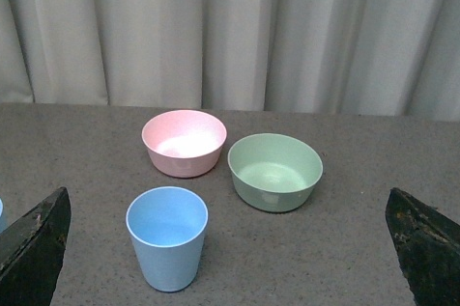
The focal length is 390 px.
For a 3 cm opening, is the blue cup at pixel (x=167, y=217) narrow enough? Return a boolean.

False

